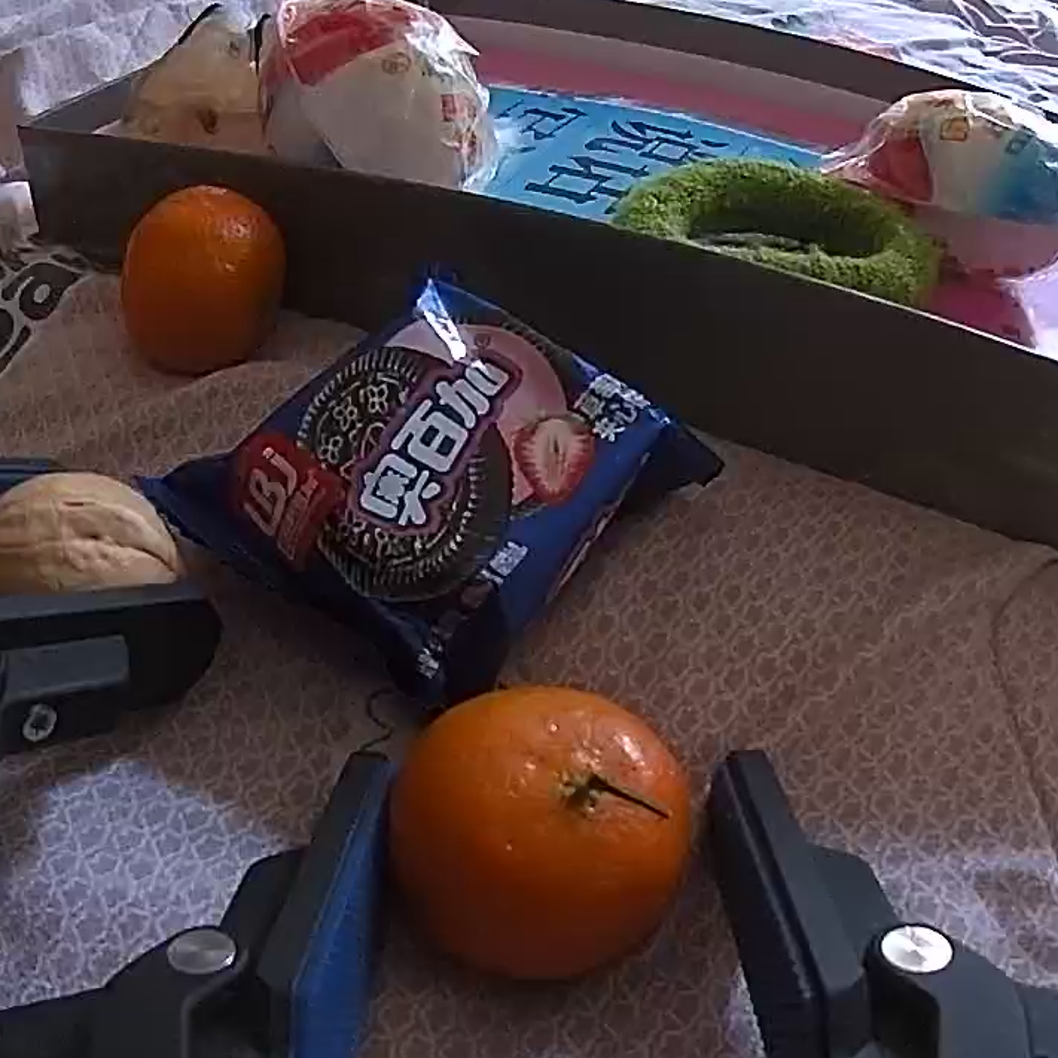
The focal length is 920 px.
The width across the orange at (543,848) works out to 4 cm.
The photo places the orange at (543,848) at a depth of 10 cm.
